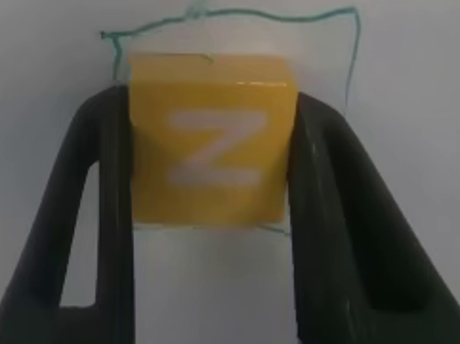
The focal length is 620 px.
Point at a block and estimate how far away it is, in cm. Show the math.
Position in the image: (210, 102)
Edges: (213, 56), (213, 224)
Apparent size = 224 − 56 = 168 px
Physical size ≈ 3.3 cm
Depth = focal length × physical size ÷ apparent size = 620 × 3.3 ÷ 168 = 12.2 cm
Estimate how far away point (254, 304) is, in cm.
15.0
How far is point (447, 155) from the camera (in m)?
0.133
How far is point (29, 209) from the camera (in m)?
0.136
